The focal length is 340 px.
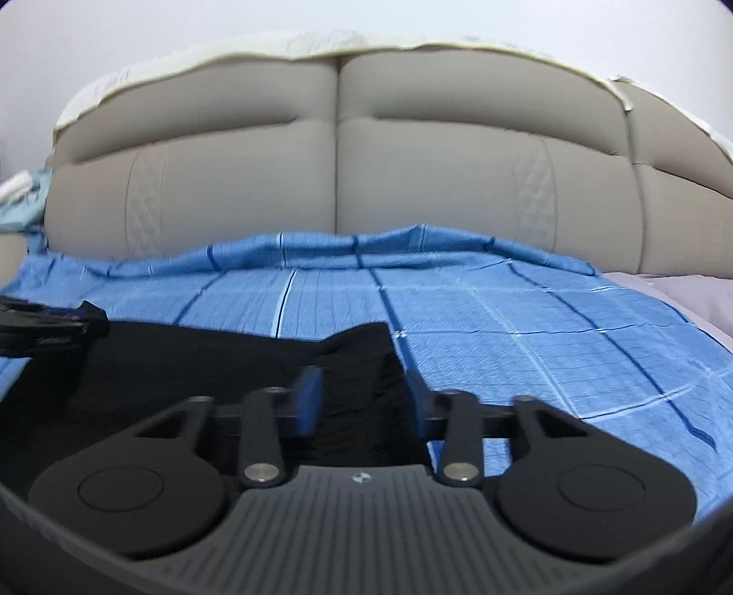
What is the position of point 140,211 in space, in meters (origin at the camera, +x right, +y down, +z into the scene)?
(-0.387, -0.133, 0.491)

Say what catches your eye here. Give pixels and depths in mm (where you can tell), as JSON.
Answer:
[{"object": "grey cover", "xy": [687, 293]}, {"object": "pants", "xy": [229, 366]}, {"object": "beige padded headboard", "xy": [339, 183], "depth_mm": 538}]

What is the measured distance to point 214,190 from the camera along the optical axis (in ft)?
1.642

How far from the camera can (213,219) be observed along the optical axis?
0.501 m

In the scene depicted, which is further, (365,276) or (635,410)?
(365,276)

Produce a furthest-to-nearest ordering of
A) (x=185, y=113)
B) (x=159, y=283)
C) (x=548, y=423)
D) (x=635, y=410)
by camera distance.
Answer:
(x=185, y=113) → (x=159, y=283) → (x=635, y=410) → (x=548, y=423)

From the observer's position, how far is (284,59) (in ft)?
1.671

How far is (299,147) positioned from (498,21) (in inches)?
20.55

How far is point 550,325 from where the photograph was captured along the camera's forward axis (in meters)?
0.292

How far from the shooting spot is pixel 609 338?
0.268m

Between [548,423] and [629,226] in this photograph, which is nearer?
[548,423]

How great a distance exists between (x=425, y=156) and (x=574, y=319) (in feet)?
1.142

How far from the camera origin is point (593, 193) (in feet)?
1.718

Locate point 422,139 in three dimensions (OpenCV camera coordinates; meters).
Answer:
(0.098, -0.247, 0.524)

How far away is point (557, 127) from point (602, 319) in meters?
0.425

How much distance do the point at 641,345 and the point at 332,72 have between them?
0.640 m

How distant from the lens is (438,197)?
515mm

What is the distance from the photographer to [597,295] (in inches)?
14.62
